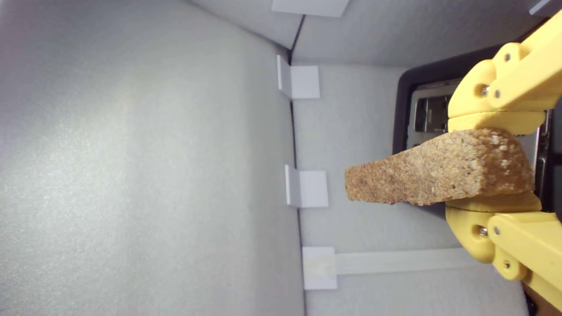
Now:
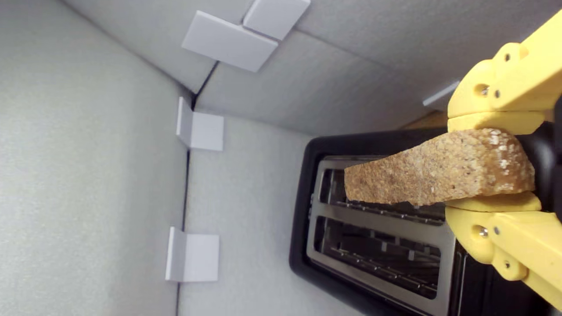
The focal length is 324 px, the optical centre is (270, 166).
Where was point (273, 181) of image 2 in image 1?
[372, 118]
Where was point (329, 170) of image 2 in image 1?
[423, 99]
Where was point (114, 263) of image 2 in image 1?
[249, 193]
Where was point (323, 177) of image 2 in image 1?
[417, 107]
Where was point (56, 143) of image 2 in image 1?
[198, 111]
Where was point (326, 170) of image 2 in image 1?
[420, 100]
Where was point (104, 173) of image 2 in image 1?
[231, 128]
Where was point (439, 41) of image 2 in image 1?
out of view
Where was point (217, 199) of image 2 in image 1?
[320, 140]
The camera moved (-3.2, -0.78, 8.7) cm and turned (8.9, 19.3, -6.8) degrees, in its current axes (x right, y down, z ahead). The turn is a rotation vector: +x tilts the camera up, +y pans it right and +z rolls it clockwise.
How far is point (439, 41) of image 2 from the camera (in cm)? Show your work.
In image 1: out of view, so can't triangulate
Depth by eye ≈ 45.9 cm
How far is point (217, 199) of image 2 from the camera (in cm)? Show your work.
In image 1: (320, 140)
Lens distortion: small
With the camera's turn undone = (320, 140) rotated by (-8.9, -19.3, 6.8) degrees = (210, 190)
Parallax in y = 190 - 199 = -9 px, too small to triangulate
Depth by eye ≈ 62.6 cm
